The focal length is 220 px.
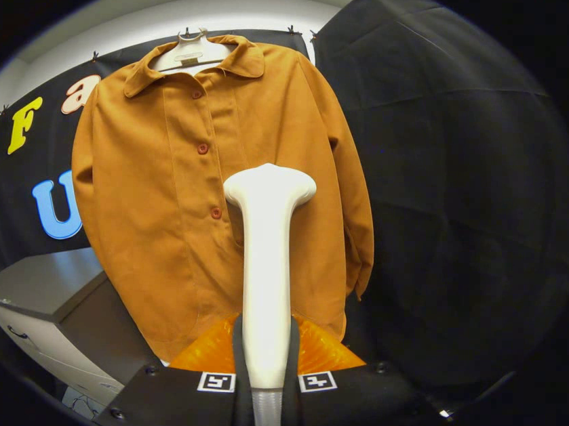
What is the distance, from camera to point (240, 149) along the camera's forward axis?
0.302m

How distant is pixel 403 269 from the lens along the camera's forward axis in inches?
24.74

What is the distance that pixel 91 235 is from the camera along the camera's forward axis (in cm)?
24.4

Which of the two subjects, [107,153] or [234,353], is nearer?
[234,353]

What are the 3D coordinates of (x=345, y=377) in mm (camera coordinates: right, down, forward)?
(25, 70, 58)

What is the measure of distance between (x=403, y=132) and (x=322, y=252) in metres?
0.518

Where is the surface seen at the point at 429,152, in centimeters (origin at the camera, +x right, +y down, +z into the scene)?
(39.6, -19.1, 48.8)

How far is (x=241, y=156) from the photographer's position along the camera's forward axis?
30.4 cm

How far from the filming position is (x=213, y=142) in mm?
290

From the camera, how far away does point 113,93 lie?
240 millimetres

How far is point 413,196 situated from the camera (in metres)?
0.575

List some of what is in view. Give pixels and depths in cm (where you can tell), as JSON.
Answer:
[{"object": "white hanger", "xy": [192, 51]}, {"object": "grey cabinet", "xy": [47, 289]}, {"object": "black cloth wall", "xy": [454, 207], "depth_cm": 44.2}, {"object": "white garment steamer", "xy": [268, 240]}, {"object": "orange-brown buttoned jacket", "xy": [168, 194], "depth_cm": 28.3}]

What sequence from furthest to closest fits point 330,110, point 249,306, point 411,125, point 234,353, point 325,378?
point 411,125 → point 330,110 → point 249,306 → point 234,353 → point 325,378

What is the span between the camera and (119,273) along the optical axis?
251 mm

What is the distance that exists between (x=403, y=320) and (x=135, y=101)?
977mm

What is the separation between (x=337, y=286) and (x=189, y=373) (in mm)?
318

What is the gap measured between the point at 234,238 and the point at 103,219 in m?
0.205
